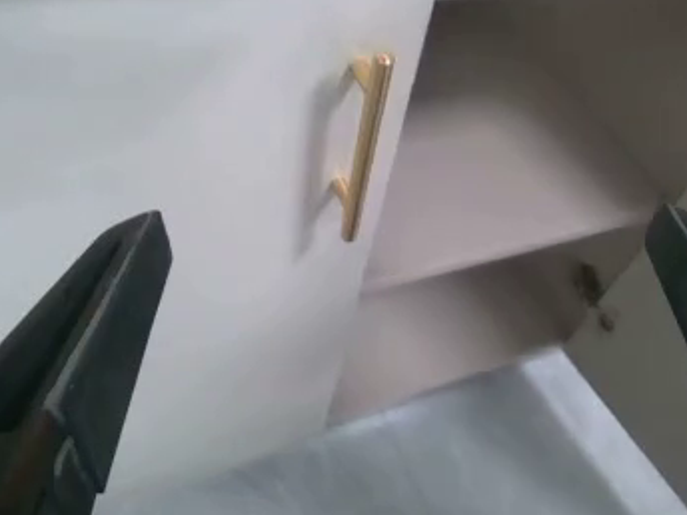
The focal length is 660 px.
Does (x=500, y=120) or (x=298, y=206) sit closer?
(x=298, y=206)

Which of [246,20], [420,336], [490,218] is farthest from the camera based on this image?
[420,336]

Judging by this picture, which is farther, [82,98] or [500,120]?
[500,120]

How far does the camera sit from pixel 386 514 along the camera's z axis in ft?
2.65

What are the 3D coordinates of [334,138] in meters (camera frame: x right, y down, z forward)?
(-0.005, -0.065, 0.357)

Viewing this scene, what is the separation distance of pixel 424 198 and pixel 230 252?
10.45 inches

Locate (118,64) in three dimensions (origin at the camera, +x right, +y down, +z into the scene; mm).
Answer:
(-91, -78, 265)

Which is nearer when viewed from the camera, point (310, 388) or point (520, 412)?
point (310, 388)

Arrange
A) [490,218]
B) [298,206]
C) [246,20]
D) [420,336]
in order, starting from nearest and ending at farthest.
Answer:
[246,20] < [298,206] < [490,218] < [420,336]

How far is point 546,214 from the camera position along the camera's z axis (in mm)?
632

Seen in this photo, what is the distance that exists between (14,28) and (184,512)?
0.66 metres

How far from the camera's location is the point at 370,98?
311 millimetres

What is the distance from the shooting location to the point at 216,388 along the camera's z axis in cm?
57.1

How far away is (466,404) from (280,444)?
278 millimetres

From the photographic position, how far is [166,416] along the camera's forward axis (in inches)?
22.95

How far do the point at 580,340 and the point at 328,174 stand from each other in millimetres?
557

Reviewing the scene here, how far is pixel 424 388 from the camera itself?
0.79 meters

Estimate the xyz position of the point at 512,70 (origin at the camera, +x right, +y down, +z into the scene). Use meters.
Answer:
(0.199, -0.221, 0.766)

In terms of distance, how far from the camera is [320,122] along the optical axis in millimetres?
342

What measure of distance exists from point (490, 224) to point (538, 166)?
105 millimetres

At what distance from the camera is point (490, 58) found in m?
0.78

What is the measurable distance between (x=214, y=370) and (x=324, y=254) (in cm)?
15.7

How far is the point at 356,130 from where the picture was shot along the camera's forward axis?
1.177 feet
